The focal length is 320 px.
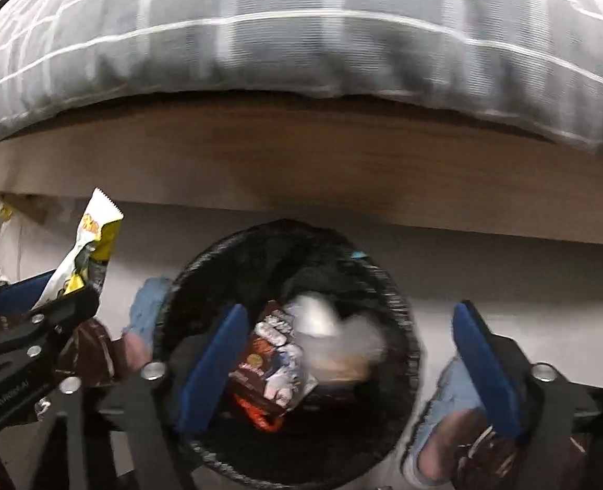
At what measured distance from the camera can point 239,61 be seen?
12.4cm

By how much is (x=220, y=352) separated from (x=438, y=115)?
163 millimetres

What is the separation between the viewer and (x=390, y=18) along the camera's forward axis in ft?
0.324

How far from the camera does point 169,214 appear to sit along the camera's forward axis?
65.6cm

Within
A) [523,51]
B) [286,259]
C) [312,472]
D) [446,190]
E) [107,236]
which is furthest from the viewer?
[286,259]

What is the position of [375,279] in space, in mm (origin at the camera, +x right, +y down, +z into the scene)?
(70, 33, 299)

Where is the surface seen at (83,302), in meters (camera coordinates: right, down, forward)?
(-0.124, 0.034, 0.148)

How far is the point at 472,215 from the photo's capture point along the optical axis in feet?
0.877

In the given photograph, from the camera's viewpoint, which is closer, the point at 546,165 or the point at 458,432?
the point at 546,165

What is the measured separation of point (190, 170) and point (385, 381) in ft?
0.959

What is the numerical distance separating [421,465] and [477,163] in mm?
474

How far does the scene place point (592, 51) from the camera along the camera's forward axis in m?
0.080

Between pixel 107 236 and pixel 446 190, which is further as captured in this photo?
pixel 446 190

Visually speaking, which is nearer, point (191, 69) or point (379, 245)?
point (191, 69)

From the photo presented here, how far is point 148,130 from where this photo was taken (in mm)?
220

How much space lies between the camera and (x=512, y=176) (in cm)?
19.5

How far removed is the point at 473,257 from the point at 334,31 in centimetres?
52.5

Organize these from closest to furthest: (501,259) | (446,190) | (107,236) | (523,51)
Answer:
(523,51) < (107,236) < (446,190) < (501,259)

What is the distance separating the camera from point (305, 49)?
0.113 meters

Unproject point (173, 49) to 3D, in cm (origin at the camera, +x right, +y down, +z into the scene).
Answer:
(-6.5, -9.0, 12.5)

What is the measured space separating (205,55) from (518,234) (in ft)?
1.080

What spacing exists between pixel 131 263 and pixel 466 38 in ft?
2.333

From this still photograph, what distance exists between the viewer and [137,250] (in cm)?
64.6
